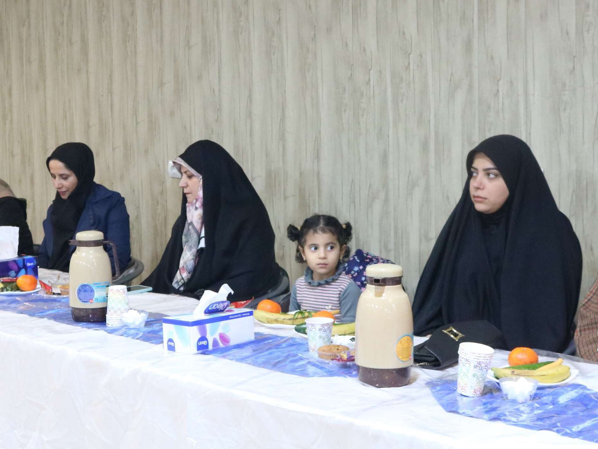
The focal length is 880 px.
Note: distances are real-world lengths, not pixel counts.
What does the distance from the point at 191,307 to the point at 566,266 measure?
1.21 meters

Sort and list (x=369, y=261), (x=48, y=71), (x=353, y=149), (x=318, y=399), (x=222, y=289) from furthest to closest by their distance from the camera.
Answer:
1. (x=48, y=71)
2. (x=353, y=149)
3. (x=369, y=261)
4. (x=222, y=289)
5. (x=318, y=399)

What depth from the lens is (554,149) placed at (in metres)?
3.62

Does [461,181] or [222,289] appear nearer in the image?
[222,289]

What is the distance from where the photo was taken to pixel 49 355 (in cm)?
211

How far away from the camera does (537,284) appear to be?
2828mm

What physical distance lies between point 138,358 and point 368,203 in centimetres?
237

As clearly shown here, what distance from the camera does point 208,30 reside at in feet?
15.6

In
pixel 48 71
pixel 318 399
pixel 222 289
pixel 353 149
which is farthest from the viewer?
pixel 48 71

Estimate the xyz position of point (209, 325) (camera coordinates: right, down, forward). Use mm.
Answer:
(-214, 239, 2085)

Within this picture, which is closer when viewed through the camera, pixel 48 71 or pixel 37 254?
pixel 37 254

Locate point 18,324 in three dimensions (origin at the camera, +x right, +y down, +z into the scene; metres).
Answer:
(-0.76, 0.27, 2.34)

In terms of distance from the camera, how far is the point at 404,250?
162 inches

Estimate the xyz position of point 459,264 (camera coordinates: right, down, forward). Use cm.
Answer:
(54, 14, 301)

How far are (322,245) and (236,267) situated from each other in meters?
0.54

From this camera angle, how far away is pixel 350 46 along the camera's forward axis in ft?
13.7

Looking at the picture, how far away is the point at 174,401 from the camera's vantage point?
186 centimetres

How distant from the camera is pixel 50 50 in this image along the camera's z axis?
5.63m

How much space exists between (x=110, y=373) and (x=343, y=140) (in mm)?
2496

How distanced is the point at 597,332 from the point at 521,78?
55.7 inches

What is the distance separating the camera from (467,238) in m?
3.02

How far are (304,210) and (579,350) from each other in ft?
6.78
